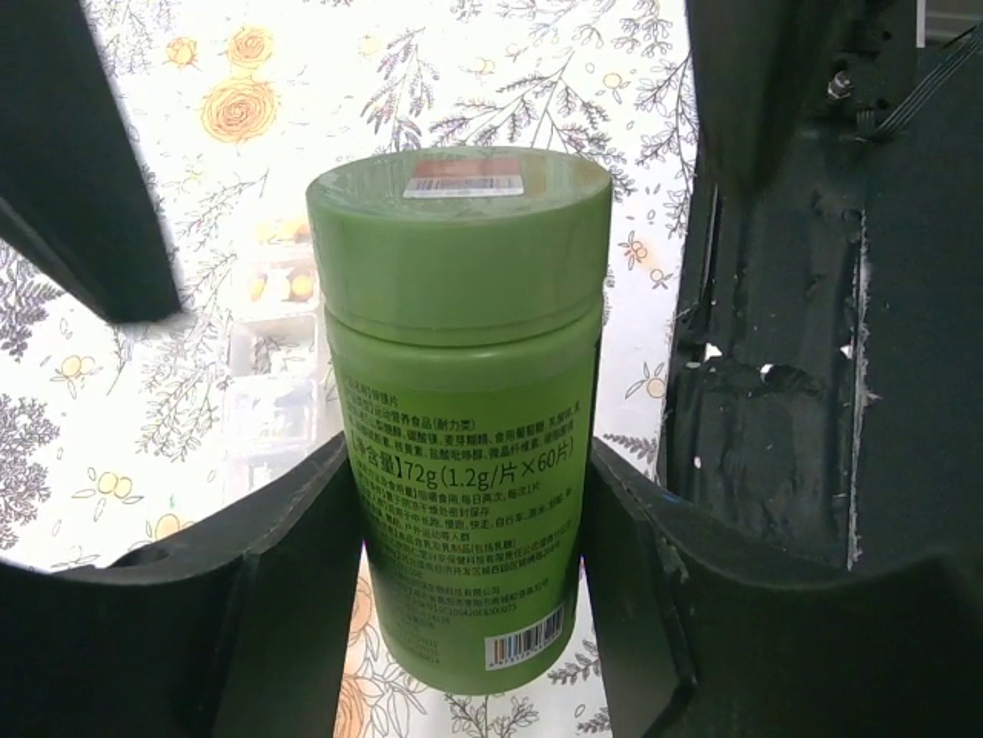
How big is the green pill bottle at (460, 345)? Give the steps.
True size ~ 11.0 cm
Endpoints: (460, 148), (460, 692)
Apparent size = 692 - 148 = 544 px
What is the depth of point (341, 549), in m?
0.119
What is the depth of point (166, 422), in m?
0.268
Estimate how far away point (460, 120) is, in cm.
30.0
